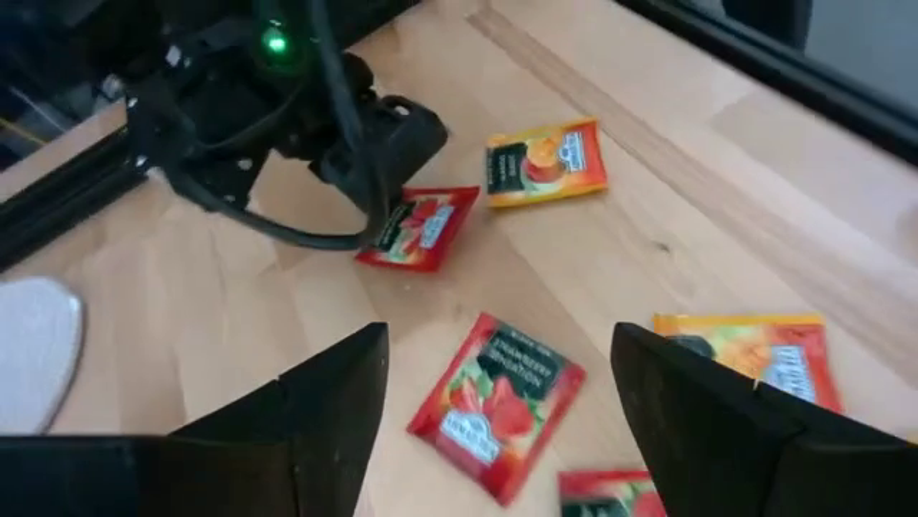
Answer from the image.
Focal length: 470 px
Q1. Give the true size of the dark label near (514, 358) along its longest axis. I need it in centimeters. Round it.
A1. 4

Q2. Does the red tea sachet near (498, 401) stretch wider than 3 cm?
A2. Yes

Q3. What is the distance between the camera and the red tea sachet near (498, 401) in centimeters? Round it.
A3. 24

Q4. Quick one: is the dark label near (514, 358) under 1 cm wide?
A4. No

